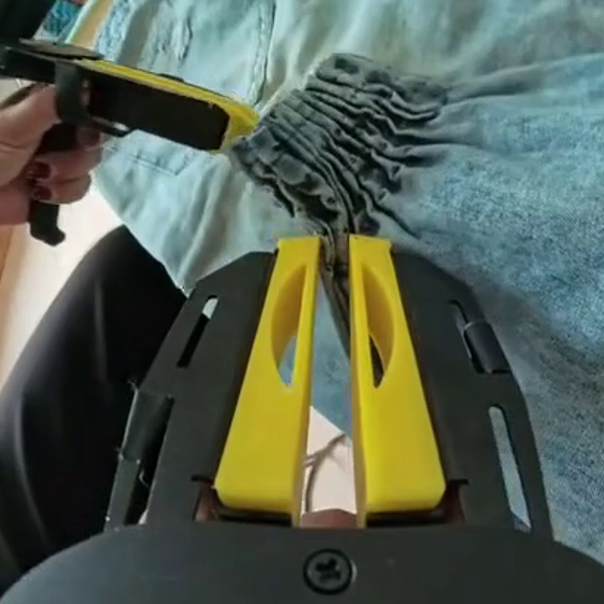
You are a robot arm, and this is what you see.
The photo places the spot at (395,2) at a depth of 8.9in.
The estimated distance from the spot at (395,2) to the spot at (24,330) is 112.6in.
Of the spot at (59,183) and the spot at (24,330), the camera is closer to the spot at (59,183).
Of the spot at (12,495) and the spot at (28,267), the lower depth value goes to the spot at (12,495).
